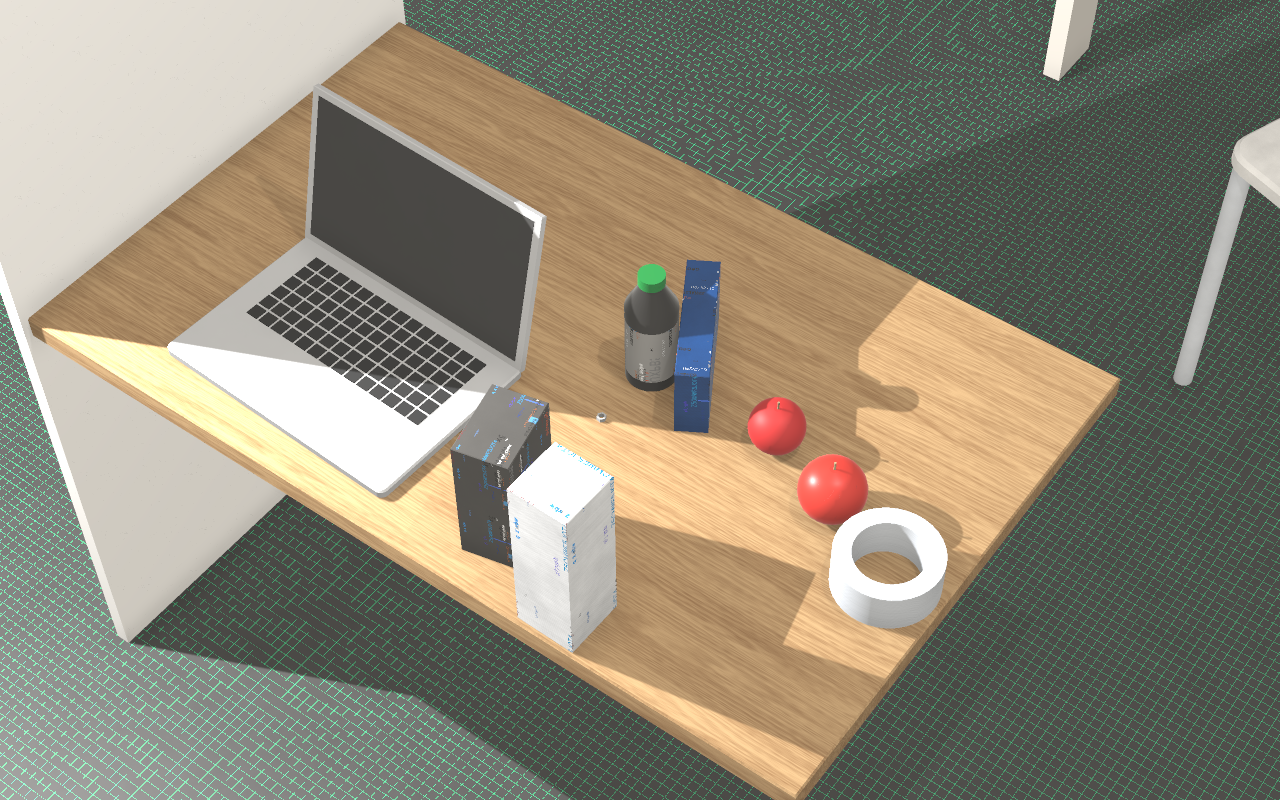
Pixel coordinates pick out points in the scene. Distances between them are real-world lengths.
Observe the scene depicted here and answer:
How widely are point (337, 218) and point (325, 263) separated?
0.188 ft

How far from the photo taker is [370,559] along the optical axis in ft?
9.681

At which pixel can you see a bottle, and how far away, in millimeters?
[651,331], 2231 millimeters

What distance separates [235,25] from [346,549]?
828mm

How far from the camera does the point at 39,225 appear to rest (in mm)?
2325

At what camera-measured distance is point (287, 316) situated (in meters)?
2.363

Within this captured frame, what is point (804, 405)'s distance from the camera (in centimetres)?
229.1

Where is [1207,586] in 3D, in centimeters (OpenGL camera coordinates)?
(78.5, -25.8, -291.3)

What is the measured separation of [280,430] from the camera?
2.269m

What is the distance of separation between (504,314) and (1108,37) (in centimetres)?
177.7

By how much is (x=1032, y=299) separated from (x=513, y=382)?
122.5 cm

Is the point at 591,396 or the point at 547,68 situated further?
the point at 547,68

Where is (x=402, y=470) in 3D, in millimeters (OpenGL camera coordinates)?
(-250, -74, -2220)

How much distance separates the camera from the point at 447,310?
2342 millimetres

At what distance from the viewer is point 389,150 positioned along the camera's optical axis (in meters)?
2.288

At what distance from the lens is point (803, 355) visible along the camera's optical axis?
233.9 cm

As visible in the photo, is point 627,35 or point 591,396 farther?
point 627,35

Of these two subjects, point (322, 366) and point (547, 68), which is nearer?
point (322, 366)
